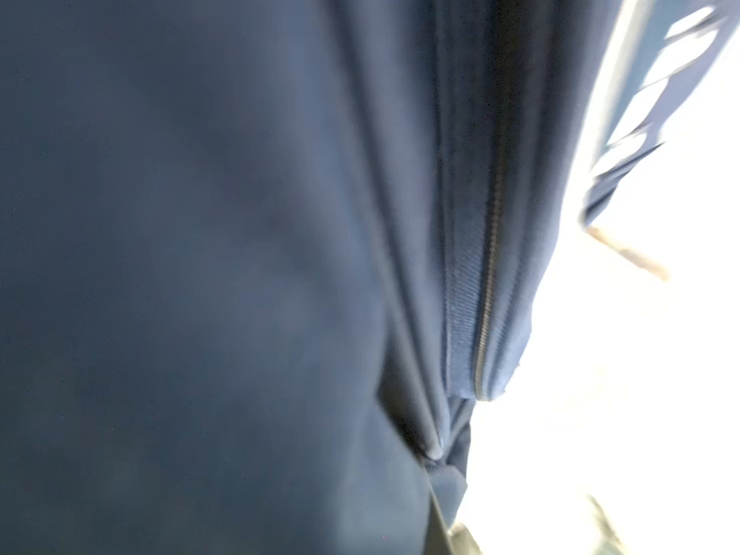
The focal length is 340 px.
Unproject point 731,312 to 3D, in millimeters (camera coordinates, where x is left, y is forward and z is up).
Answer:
(-533, 461, -48)

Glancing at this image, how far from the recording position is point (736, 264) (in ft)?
1.408

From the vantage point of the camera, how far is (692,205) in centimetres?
43.9

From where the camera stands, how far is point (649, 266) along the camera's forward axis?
53.1 cm

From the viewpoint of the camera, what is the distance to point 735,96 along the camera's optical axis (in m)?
0.353

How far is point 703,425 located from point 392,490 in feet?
2.703

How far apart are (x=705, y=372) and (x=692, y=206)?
0.290 meters

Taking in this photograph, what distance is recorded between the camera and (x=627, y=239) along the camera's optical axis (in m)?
0.540

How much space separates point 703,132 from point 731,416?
466mm

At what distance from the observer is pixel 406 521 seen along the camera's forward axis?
7.1 centimetres

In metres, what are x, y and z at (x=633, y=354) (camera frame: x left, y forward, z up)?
(-0.327, 0.396, -0.089)

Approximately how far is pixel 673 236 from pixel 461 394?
1.859 ft

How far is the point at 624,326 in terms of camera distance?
41.9cm

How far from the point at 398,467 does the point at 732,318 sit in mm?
652

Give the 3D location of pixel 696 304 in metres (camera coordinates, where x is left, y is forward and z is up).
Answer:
(-0.516, 0.499, -0.041)

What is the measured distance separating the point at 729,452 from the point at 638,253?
395 millimetres

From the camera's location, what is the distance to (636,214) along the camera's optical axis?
508mm

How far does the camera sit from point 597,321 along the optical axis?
43.2 cm
